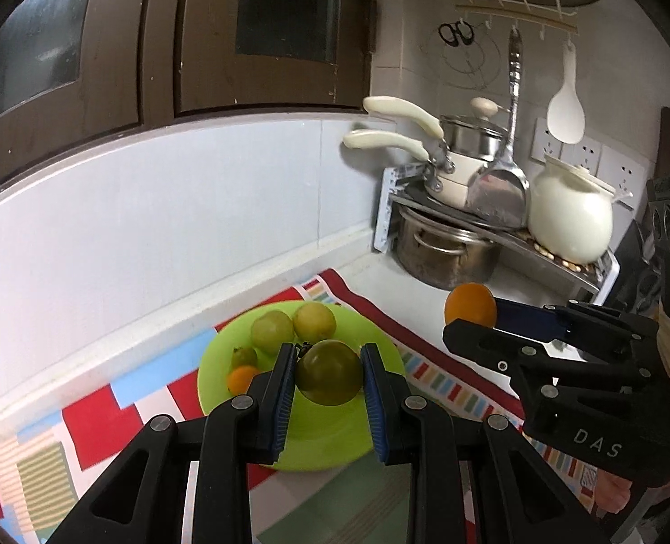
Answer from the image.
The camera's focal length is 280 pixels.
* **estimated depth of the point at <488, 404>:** 25.7 cm.
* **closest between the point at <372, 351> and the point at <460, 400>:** The point at <372, 351>.
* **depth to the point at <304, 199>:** 37.5 cm.
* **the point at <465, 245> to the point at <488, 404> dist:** 22.9 cm.
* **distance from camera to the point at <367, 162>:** 43.4 cm.
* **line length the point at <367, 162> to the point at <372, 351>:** 39.1 cm.
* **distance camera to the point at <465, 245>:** 38.2 cm.
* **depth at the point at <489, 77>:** 34.2 cm.
